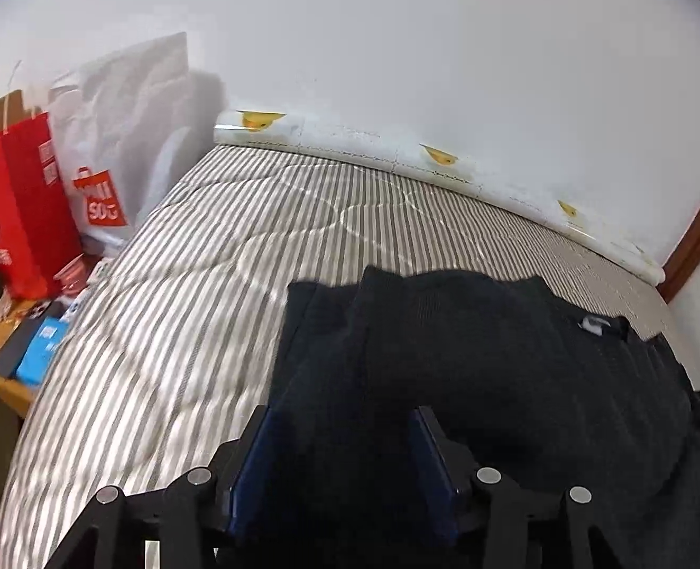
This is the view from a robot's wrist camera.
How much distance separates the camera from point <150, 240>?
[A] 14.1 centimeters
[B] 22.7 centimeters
B
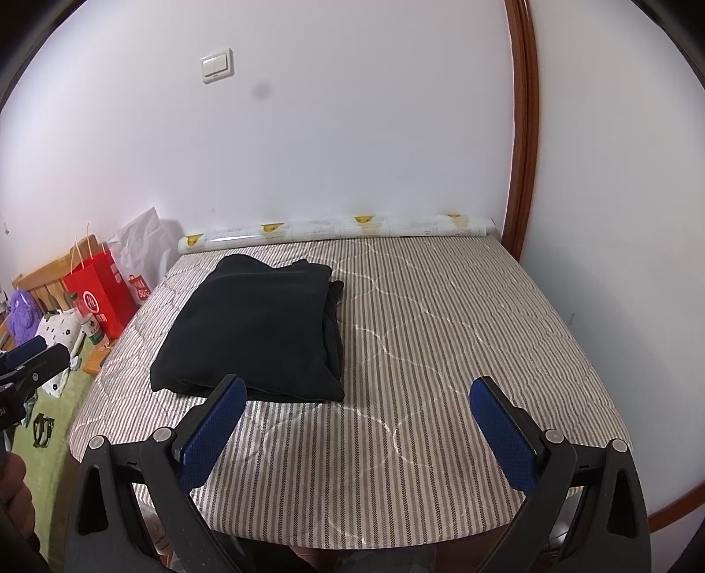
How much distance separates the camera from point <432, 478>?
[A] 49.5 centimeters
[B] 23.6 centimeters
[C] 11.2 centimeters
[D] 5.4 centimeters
B
